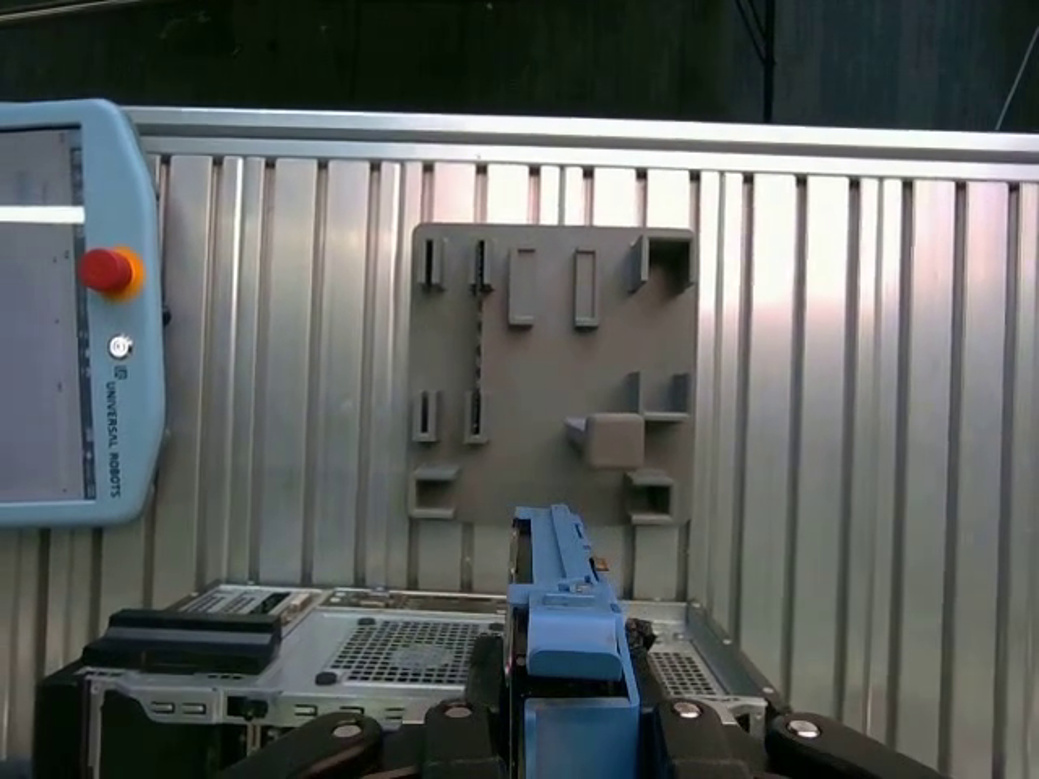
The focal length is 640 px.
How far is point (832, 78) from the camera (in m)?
1.297
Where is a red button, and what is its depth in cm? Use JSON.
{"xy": [106, 271], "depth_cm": 41.6}
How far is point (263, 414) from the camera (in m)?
0.474
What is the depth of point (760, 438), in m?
0.473
